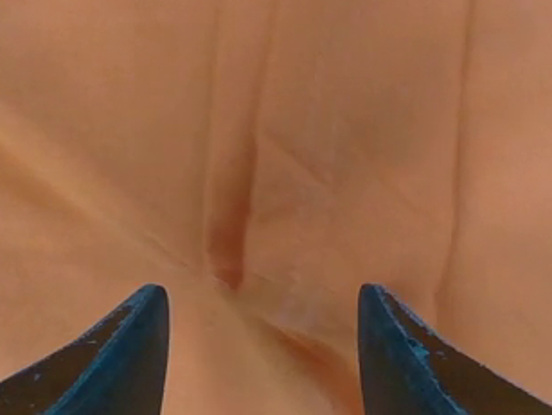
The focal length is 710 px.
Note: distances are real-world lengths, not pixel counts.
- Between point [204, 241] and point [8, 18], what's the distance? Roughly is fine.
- Close to 3 inches.
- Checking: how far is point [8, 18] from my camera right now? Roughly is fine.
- 7 inches from the camera.
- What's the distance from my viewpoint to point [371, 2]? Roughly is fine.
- Around 7 inches.
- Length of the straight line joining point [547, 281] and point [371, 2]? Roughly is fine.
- I get 3 inches.
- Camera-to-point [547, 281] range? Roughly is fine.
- Roughly 7 inches from the viewpoint.
